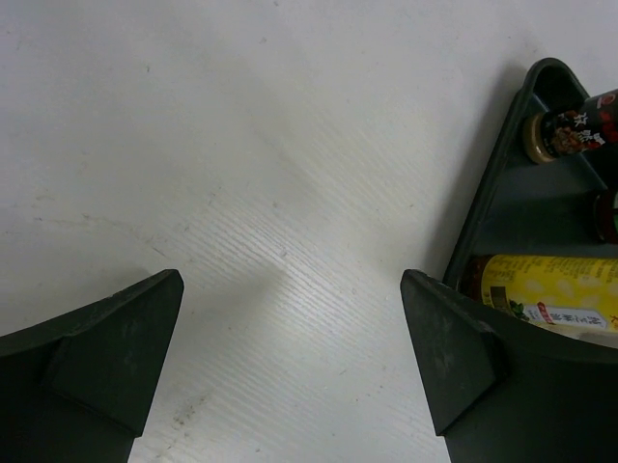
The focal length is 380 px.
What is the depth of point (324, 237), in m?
0.209
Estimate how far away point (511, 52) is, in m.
0.301
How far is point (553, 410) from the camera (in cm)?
6.1
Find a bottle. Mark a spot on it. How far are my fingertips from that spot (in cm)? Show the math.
Where the fingertips would meet: pixel (289, 278), depth: about 14.9 cm
Bottle: pixel (580, 127), depth: about 26.3 cm
Ahead = object depth - fingertip depth = 26.3 - 14.9 = 11.4 cm
Right of the fingertips: about 20.2 cm
Down from the fingertips: about -9.4 cm
Straight-line distance = sqrt(ahead^2 + right^2 + down^2) = sqrt(11.4^2 + 20.2^2 + (-9.4)^2) = 25.0 cm
